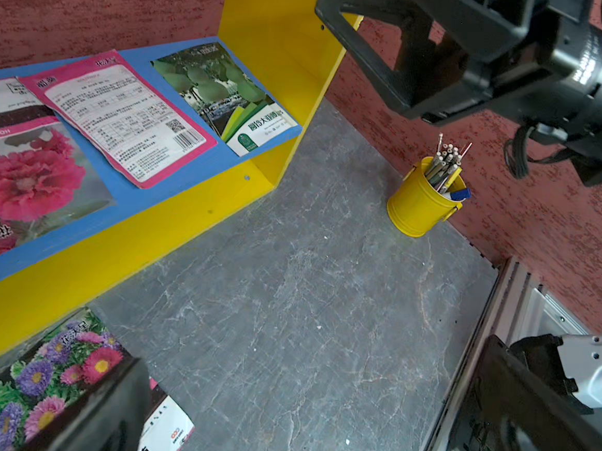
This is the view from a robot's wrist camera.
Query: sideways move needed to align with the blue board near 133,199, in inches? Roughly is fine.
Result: Left: 7 in
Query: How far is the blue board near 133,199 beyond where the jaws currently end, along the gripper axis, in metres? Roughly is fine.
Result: 0.22 m
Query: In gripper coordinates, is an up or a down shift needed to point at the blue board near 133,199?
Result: Down
